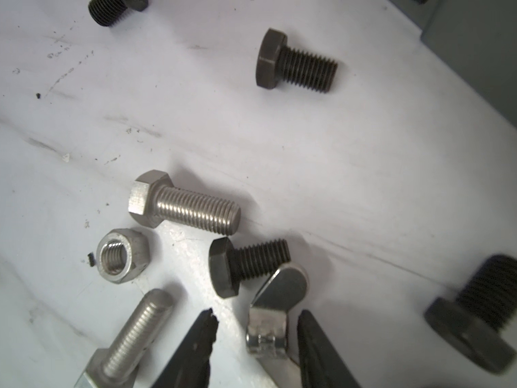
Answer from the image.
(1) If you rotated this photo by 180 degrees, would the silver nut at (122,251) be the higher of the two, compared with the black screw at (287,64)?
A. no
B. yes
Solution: B.
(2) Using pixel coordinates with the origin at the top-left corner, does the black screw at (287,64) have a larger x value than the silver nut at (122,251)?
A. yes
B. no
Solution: A.
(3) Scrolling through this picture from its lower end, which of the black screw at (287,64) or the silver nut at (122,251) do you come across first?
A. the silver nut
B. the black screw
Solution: A.
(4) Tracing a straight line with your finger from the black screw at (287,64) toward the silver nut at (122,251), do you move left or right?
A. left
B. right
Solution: A.
